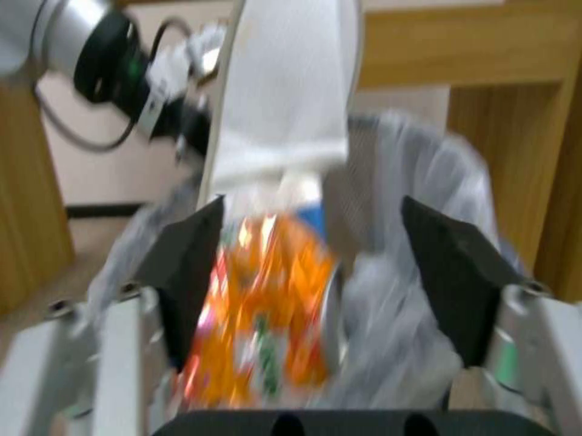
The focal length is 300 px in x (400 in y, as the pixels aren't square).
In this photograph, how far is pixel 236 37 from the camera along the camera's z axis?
0.227m

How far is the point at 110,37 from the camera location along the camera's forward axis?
0.821 ft

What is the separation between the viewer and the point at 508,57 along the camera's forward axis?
48.1 cm

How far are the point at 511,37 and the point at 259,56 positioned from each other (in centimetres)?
47.3

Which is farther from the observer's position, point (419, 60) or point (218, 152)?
point (419, 60)

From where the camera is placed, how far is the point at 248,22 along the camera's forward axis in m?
0.226

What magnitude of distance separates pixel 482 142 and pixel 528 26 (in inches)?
9.43

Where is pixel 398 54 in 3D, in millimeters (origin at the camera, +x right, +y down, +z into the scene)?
(175, -200, 480)

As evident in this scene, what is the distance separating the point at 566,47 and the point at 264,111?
0.558 meters

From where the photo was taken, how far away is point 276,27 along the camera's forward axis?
0.743 feet

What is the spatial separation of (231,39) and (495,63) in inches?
18.46

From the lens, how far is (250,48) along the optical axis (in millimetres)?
227

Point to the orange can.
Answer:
[266, 302]

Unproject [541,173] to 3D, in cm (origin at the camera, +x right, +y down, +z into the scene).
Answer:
(47.4, -6.3, 55.4)

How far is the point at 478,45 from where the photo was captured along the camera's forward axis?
0.476 metres

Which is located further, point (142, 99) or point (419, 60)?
point (419, 60)

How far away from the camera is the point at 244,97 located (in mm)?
231
